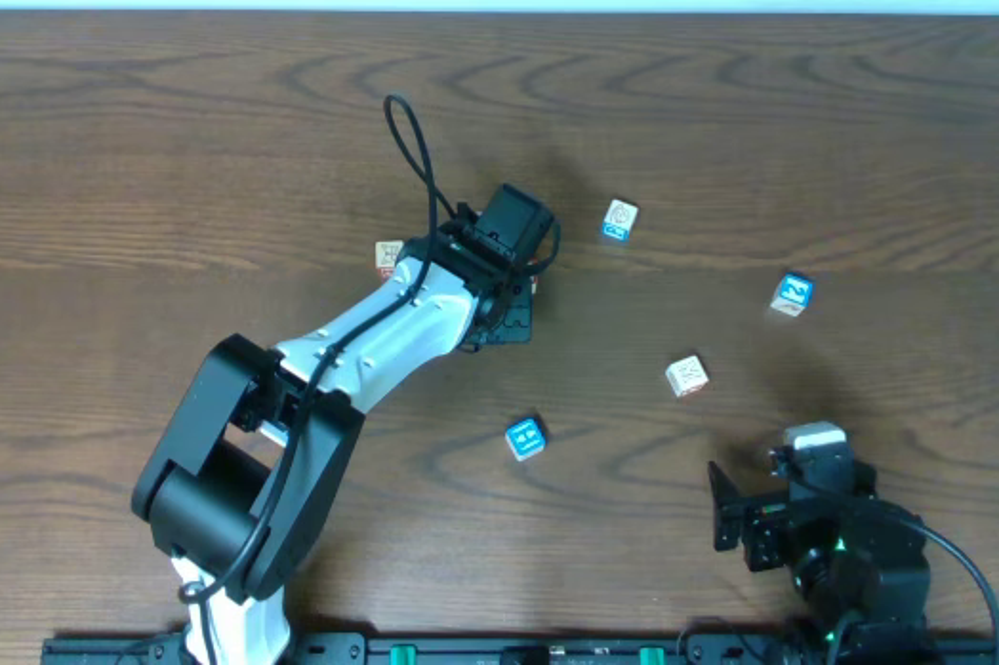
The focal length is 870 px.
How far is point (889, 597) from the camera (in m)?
0.59
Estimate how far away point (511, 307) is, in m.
0.83
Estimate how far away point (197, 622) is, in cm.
60.8
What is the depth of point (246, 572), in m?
0.48
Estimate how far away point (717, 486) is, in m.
0.76
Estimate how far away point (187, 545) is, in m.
0.49
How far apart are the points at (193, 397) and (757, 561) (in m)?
0.49
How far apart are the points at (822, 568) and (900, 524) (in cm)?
8.6
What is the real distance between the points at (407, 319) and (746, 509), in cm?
34.8
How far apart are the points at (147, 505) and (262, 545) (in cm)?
7.3
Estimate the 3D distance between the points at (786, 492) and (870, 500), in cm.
10.3
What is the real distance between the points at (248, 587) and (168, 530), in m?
0.06
